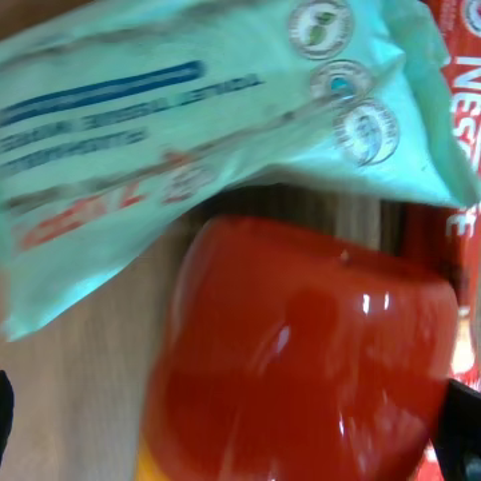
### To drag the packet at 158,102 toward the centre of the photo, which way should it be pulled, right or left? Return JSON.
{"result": "right"}

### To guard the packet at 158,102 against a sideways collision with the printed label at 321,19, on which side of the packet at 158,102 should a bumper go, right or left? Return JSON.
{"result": "right"}

